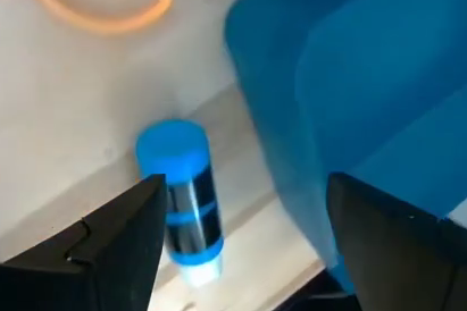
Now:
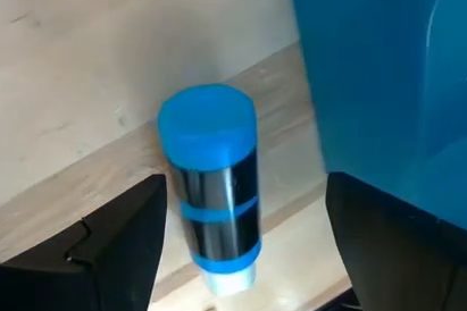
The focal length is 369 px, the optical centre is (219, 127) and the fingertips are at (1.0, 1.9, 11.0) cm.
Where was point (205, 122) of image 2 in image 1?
[169, 149]
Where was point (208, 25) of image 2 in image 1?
[168, 78]
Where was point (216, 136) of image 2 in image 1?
[178, 159]
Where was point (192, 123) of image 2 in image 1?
[160, 150]
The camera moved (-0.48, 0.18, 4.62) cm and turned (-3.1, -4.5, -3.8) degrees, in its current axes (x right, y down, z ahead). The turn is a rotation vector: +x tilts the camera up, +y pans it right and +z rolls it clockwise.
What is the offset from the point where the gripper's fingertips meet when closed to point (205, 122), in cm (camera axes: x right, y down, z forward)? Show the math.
Same point in image 1: (169, 149)
Lens distortion: small
Corrected for the turn = (169, 149) rotated by (3.1, 4.5, 3.8) degrees = (198, 127)
Disparity in x = 198 - 205 = -7 px, too small to triangulate
Depth ≈ 11.8 cm
Right of the camera = (x - centre x) · depth / focal length = (205 - 219) · 11.8 / 369 = -0.4 cm
Down from the camera = (y - centre y) · depth / focal length = (122 - 127) · 11.8 / 369 = -0.2 cm
From the fingertips = (right, down, depth) - fingertips = (-0.4, -0.2, 11.8) - (1.0, 1.9, 11.0) = (-1.4, -2.1, 0.8) cm
Between the fingers? maybe
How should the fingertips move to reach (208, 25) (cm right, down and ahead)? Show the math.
Same point in image 1: (168, 78)
Lens distortion: small
Corrected for the turn = (168, 78) rotated by (3.1, 4.5, 3.8) degrees = (201, 56)
Disparity in y = 56 - 25 = 31 px
Pixels from centre = 56 - 127 = -71 px
Depth = (focal length · move down - pixels from centre · move ahead) / disparity = (369 · 0.18 - (-71) · 4.62) / 31 = (66.42 - (-328.02)) / 31 = 394.44 / 31 = 12.7 cm
Right of the camera = (x - centre x) · depth / focal length = (208 - 219) · 12.7 / 369 = -0.4 cm
Down from the camera = (y - centre y) · depth / focal length = (25 - 127) · 12.7 / 369 = -3.5 cm
From the fingertips = (right, down, depth) - fingertips = (-0.4, -3.5, 12.7) - (1.0, 1.9, 11.0) = (-1.4, -5.4, 1.7) cm
Between the fingers? no
